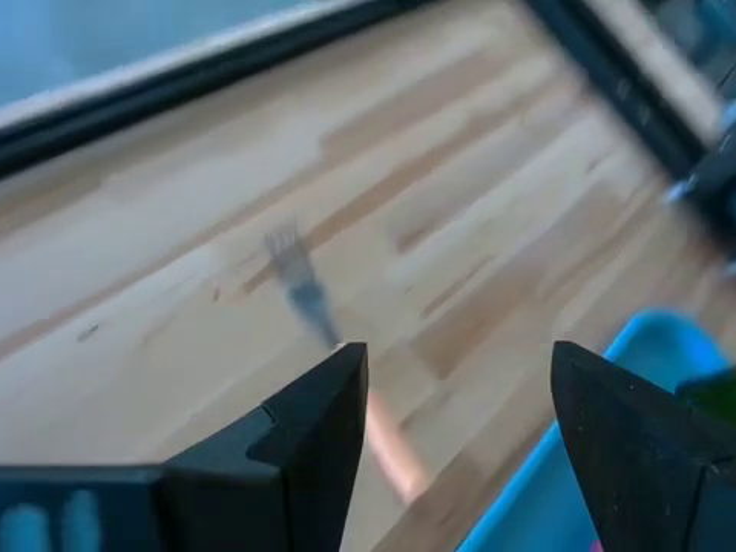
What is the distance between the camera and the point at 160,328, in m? 0.321
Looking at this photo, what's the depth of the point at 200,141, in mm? 371
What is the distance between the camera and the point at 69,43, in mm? 1310
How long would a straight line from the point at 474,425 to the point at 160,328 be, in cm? 22.3
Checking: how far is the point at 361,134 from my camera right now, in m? 0.416
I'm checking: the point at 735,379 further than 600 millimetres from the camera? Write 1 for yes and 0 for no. 0
